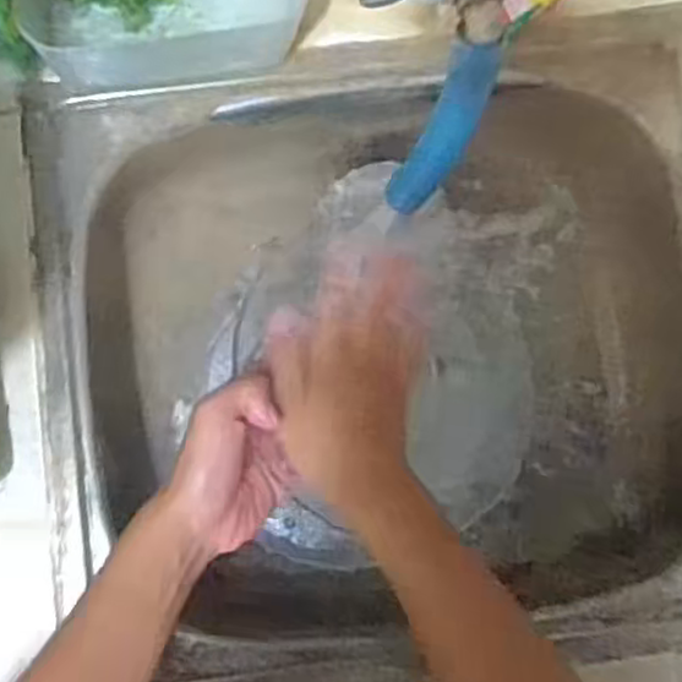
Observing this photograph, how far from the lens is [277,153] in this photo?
0.613 metres

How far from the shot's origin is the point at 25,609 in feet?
1.589

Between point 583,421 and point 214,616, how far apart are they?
0.292 meters

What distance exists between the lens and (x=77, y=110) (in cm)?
50.7

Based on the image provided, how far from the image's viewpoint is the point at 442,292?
534 mm

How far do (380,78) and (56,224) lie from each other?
0.733 feet

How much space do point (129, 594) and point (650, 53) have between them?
44.8 cm

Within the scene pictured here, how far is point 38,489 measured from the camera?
49.3cm

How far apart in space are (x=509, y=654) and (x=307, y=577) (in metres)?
0.229

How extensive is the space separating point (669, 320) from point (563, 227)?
0.089 m

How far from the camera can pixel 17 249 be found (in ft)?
1.657

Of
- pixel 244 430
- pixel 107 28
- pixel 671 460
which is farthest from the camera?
pixel 671 460

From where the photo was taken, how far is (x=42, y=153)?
20.10 inches

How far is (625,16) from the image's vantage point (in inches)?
21.41

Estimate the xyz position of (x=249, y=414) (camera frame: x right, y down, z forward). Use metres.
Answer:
(-0.049, 0.037, 0.441)

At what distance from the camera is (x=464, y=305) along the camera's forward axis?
538 mm

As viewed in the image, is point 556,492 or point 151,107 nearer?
point 151,107

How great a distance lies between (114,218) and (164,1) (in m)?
0.155

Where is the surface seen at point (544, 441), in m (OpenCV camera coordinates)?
(0.142, 0.070, 0.628)

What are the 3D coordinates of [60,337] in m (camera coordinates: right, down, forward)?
(-0.171, -0.003, 0.502)

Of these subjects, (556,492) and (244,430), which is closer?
(244,430)

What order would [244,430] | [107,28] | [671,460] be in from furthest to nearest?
[671,460] → [107,28] → [244,430]
